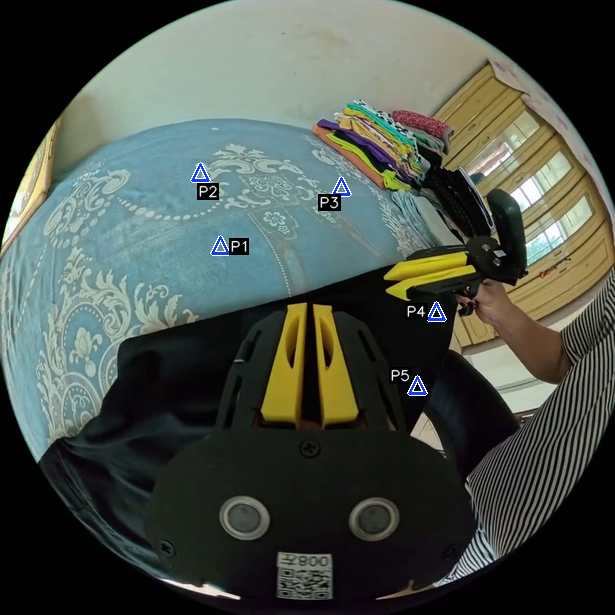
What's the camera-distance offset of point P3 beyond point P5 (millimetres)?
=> About 234 millimeters.
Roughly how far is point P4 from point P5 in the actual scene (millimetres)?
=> About 288 millimeters.
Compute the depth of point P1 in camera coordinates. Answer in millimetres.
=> About 309 millimeters.
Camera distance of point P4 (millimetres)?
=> About 514 millimeters.
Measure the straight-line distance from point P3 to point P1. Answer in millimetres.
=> About 549 millimeters.
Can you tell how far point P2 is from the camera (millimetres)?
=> About 350 millimeters.
